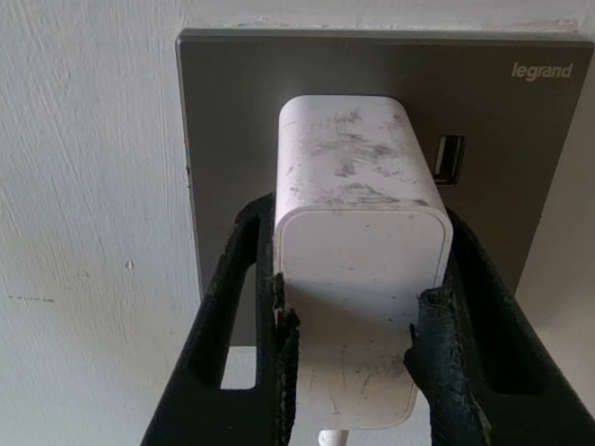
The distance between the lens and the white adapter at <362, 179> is 102 millimetres.
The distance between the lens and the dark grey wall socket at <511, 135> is 137 millimetres.
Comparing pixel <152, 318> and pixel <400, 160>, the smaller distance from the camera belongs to pixel <400, 160>.
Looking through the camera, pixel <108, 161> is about 144 millimetres away.
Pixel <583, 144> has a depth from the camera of 149 millimetres.
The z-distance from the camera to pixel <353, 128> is 117 millimetres.
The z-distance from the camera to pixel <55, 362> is 181 millimetres.
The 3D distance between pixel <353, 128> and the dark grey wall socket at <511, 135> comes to 44 millimetres.
